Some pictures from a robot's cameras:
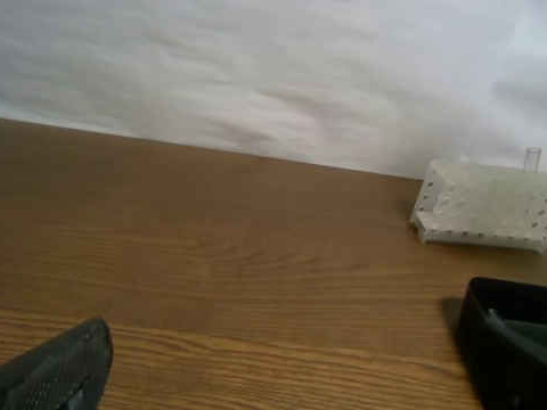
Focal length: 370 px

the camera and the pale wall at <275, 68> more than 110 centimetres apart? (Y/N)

N

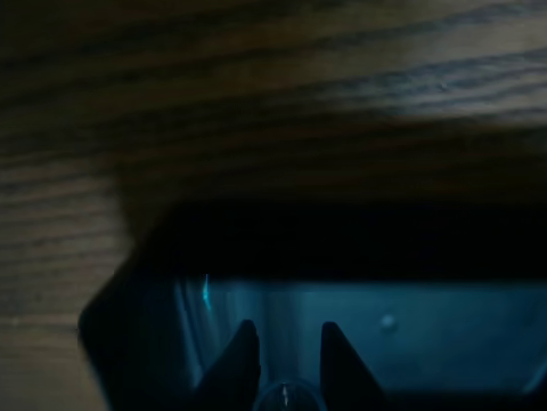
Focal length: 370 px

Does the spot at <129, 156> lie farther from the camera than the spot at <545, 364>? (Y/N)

N

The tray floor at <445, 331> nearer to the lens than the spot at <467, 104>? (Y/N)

N

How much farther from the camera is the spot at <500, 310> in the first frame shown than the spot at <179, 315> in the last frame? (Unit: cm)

21.8 centimetres

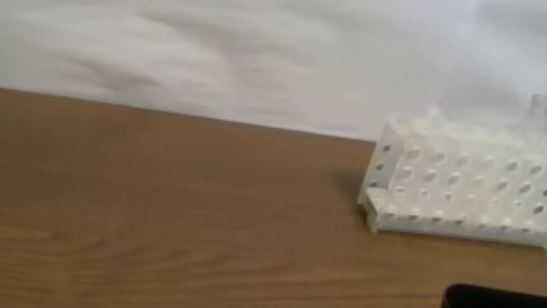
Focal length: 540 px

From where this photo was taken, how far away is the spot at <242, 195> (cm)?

approximately 49.9 centimetres

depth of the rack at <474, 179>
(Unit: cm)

approximately 49.3 centimetres

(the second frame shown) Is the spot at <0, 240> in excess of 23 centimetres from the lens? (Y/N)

N

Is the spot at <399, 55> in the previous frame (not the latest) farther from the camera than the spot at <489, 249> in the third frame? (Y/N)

N

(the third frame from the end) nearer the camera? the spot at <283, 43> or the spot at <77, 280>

the spot at <77, 280>

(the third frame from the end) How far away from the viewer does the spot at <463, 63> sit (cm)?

approximately 54.4 centimetres

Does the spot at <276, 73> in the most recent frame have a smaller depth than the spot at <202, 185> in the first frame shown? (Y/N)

N

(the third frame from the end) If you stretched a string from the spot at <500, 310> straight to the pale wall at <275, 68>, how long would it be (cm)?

approximately 44.1 centimetres

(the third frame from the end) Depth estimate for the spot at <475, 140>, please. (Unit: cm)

approximately 59.9 centimetres

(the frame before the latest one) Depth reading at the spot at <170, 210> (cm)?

approximately 11.8 centimetres

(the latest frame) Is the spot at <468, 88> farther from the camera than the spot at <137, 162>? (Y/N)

Y

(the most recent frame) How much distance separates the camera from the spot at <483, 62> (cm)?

approximately 65.3 centimetres

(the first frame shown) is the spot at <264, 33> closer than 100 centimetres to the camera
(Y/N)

Y

